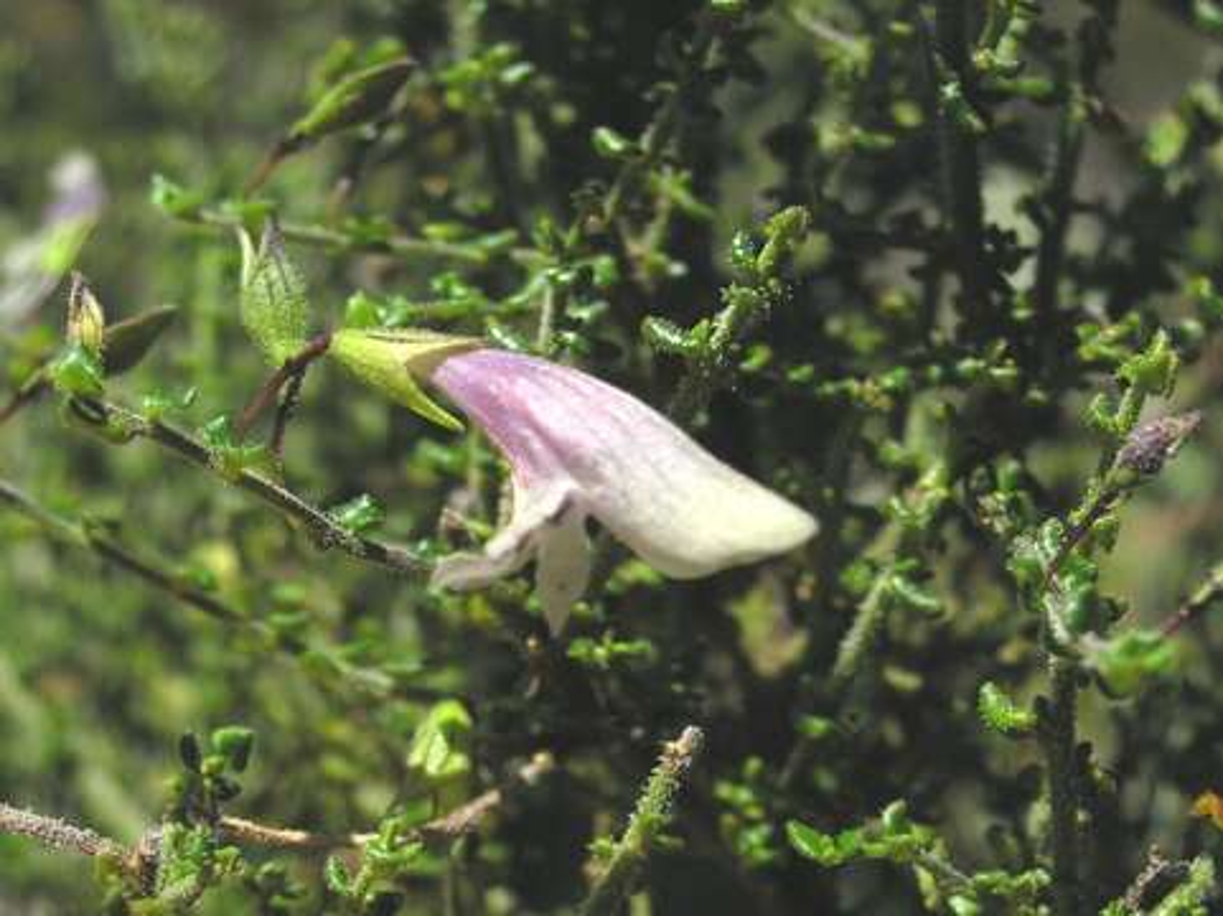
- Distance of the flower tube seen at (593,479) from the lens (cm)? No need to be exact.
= 13
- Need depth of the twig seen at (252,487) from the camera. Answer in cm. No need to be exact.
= 13
